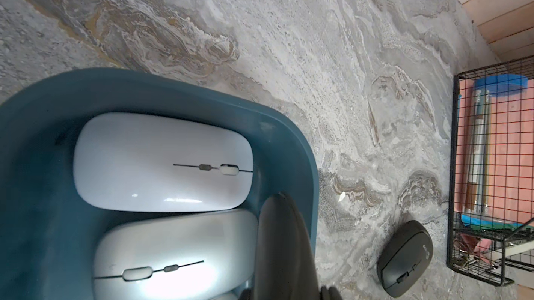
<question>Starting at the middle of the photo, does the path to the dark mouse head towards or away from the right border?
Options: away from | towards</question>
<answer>towards</answer>
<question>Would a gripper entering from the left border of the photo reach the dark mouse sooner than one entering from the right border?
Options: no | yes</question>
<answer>no</answer>
